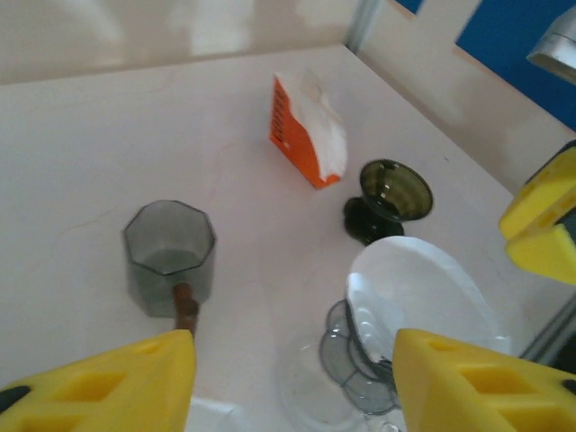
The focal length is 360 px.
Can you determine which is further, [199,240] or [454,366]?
[199,240]

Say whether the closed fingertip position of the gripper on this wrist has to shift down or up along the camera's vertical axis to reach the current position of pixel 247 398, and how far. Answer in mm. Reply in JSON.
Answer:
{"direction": "down", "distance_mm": 145}

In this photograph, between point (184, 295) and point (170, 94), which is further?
point (170, 94)

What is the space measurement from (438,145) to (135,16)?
1.945 feet

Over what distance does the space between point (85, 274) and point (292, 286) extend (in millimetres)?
233

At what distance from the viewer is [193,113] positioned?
1.910 feet

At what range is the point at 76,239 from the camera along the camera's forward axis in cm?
40.3

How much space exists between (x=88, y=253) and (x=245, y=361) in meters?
0.213

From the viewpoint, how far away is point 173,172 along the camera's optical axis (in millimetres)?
497

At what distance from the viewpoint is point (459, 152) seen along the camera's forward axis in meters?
0.704

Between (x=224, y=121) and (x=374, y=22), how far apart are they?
50.8 centimetres

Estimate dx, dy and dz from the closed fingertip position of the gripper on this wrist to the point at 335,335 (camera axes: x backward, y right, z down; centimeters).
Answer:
(-18.7, 3.6, 6.0)

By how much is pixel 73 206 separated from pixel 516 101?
757 millimetres

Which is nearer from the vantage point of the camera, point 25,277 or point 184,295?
point 184,295

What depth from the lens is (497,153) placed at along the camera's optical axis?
28.22 inches

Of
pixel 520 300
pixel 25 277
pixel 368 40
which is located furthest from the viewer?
pixel 368 40

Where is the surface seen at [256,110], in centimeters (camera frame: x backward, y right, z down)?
(-62.7, -5.7, -18.7)

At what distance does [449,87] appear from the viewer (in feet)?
2.464

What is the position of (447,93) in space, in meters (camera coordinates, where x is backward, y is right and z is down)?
(-0.758, 0.344, -0.264)

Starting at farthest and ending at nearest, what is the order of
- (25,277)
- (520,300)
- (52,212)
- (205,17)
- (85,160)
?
(205,17)
(520,300)
(85,160)
(52,212)
(25,277)

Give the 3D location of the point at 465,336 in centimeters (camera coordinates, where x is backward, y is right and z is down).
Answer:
(-23.6, 11.9, 8.1)

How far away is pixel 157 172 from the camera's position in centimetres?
49.0

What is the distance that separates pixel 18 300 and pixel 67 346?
0.072 metres

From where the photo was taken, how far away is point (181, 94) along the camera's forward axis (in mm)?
605

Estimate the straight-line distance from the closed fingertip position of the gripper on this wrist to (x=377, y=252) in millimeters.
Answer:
165

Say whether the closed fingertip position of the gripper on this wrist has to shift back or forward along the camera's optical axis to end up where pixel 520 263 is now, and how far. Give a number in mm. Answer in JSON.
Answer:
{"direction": "forward", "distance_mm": 92}

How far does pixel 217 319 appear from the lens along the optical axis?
1.272 ft
